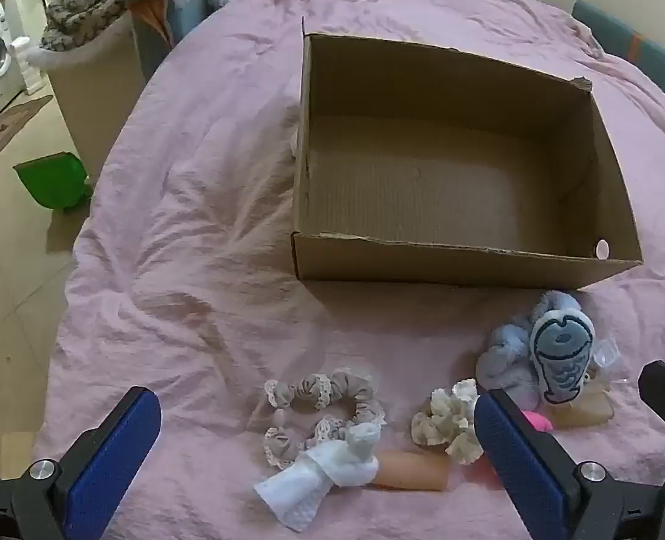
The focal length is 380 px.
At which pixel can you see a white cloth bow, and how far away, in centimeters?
(322, 474), 17.7 centimeters

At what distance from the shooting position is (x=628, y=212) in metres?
0.244

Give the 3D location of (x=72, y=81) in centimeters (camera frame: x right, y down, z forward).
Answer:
(-60.1, -45.1, 63.8)

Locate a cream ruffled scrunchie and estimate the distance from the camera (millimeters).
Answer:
(447, 423), 202 millimeters

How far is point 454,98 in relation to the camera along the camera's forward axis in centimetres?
32.4

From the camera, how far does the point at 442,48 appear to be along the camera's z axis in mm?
266

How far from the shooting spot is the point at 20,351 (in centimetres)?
72.0

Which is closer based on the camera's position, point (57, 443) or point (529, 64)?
point (57, 443)

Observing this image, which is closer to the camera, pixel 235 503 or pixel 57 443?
pixel 235 503

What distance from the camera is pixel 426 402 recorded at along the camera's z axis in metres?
0.236

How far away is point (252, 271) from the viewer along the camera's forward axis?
0.292m

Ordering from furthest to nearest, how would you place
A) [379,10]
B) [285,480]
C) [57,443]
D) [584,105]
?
[379,10], [584,105], [57,443], [285,480]

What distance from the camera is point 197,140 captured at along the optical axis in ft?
1.279

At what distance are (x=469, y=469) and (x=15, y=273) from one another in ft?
4.169

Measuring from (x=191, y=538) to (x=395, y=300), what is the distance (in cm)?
22.0

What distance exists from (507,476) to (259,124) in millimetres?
431

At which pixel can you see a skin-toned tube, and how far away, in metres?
[411, 471], 0.194 metres

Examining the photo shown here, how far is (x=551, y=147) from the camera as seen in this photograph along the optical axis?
0.357 metres

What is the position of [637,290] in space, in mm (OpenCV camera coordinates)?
(340, 19, 314)

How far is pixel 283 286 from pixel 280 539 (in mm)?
183

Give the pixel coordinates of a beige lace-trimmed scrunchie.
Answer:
[322,402]
